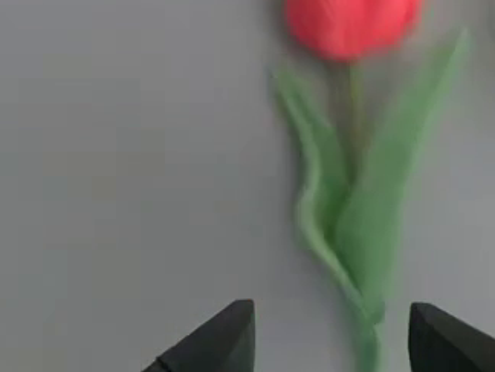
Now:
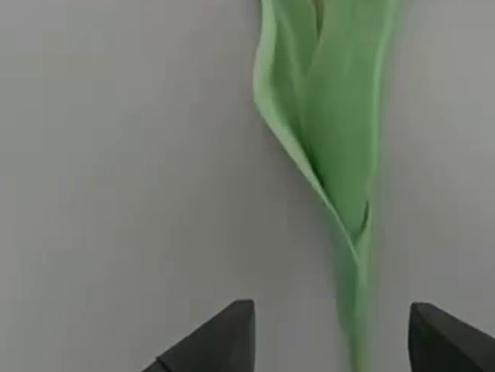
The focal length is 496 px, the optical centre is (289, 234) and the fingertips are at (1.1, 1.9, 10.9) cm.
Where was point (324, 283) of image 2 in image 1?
[339, 346]
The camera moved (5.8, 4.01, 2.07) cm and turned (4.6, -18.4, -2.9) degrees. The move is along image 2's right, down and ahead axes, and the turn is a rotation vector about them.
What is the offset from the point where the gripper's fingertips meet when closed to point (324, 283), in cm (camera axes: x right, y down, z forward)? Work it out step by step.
In image 1: (339, 346)
Lens distortion: small
Corrected for the turn = (339, 346) rotated by (-4.6, 18.4, 2.9) degrees = (507, 408)
Disparity in x = 507 - 324 = 183 px
Pixels from centre = 507 - 289 = 218 px
Depth = (focal length × move right - pixels from centre × move ahead) / disparity = (496 × 5.8 - 218 × 2.07) / 183 = (2876.8 - 451.26) / 183 = 2425.54 / 183 = 13.3 cm
Right of the camera = (x - centre x) × depth / focal length = (324 - 289) × 13.3 / 496 = 0.9 cm
Down from the camera = (y - centre y) × depth / focal length = (283 - 234) × 13.3 / 496 = 1.3 cm
Offset = (right, down, depth) - fingertips = (0.9, 1.3, 13.3) - (1.1, 1.9, 10.9) = (-0.2, -0.6, 2.4) cm
Between the fingers? no
